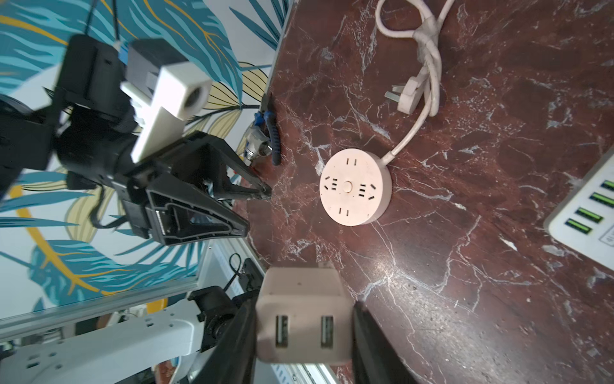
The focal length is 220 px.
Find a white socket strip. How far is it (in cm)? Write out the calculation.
Location: (355, 179)
Opposite edges: (319, 187), (391, 187)
Size in the image = 391 - 319 = 72 px
True size ≈ 10.3 cm
Distance = focal length · true size / size in the image = 220 · 10.3 / 72 = 31.5 cm
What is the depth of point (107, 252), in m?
0.522
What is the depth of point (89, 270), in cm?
51.8
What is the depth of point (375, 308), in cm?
29.8
